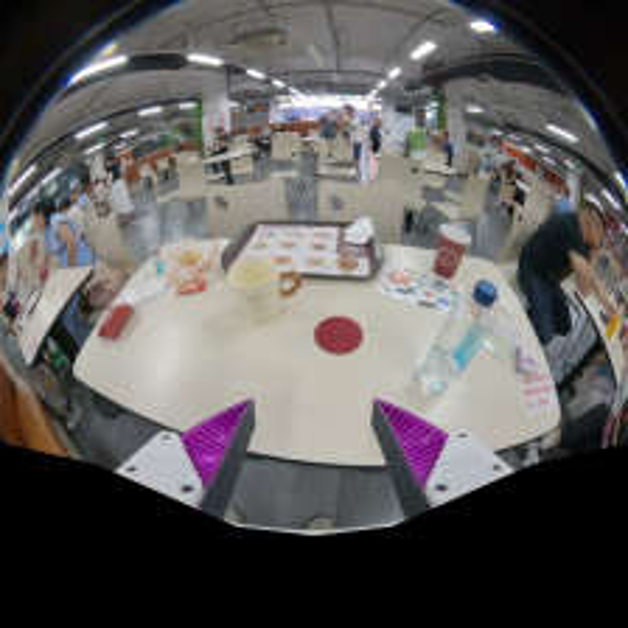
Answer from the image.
Straight-line distance, the surface at (309, 506) to the surface at (172, 161): 655 centimetres.
Measured point to point, the surface at (214, 197) and the surface at (494, 250) are 309 centimetres apart.
The range from the camera to the surface at (147, 183) is 420 centimetres.
In this image, the surface at (309, 506) is behind the surface at (410, 337) by roughly 36 centimetres.
Relative to the camera, the surface at (214, 197) sits at a depth of 86 centimetres.
